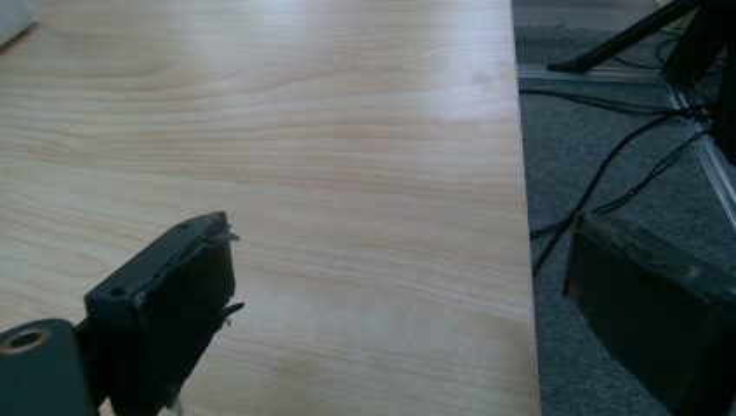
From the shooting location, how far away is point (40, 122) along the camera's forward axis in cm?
19.9

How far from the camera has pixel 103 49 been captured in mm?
244

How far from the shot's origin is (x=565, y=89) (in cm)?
112.9

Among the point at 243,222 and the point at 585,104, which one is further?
the point at 585,104

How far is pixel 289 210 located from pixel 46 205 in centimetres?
10.8

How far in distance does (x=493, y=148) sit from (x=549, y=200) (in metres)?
0.82

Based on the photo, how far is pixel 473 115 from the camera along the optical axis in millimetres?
175

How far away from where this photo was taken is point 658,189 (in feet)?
2.88

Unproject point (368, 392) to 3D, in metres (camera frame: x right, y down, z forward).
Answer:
(0.000, 0.052, 0.106)

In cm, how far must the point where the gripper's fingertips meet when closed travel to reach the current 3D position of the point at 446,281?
2.8

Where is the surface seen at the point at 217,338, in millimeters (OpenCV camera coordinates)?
(-47, 41, 118)

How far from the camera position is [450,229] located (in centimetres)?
13.7

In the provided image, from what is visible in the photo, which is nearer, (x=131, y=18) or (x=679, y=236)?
(x=131, y=18)

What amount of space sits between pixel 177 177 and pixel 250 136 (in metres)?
0.04

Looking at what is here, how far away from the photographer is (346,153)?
0.542 feet

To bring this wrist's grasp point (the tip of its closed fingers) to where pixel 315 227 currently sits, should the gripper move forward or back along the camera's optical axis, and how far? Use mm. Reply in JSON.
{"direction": "forward", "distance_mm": 30}

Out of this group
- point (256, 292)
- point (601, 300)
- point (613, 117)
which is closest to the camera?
point (601, 300)

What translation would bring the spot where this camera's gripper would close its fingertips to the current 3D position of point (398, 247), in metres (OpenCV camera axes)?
(0.002, 0.007, 0.022)

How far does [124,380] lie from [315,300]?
0.07m

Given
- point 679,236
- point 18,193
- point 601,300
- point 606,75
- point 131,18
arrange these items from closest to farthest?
point 601,300, point 18,193, point 131,18, point 679,236, point 606,75

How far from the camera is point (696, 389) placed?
0.06 m

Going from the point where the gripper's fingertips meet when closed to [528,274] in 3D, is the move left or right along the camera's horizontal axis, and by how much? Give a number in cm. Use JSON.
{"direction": "right", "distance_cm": 4.4}

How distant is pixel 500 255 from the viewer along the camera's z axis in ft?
0.42

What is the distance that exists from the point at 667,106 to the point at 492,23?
3.729 feet

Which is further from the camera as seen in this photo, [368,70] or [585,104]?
[585,104]

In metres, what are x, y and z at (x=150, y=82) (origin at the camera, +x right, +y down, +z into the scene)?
(-0.124, -0.072, 0.214)

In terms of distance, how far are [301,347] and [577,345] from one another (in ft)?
2.36
